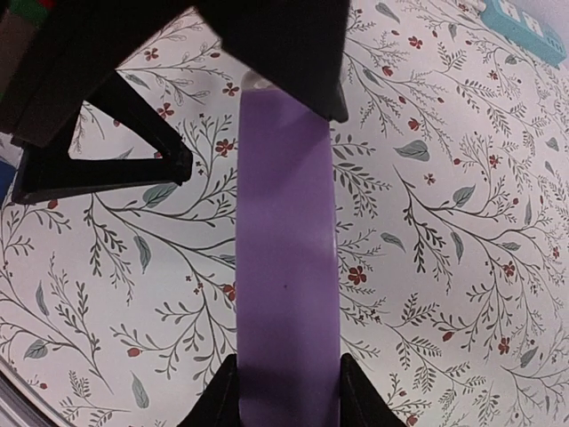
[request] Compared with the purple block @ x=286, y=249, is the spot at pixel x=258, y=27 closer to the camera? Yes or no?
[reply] yes
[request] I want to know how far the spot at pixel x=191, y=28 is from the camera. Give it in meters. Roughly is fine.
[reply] 0.23 meters
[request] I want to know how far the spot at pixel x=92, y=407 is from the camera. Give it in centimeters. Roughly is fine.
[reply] 17 centimeters
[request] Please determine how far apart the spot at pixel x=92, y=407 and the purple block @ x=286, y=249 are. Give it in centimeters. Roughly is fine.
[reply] 23 centimeters
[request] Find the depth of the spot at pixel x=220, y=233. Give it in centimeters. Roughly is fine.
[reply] 21 centimeters
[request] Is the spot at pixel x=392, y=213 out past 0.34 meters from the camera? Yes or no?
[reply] no
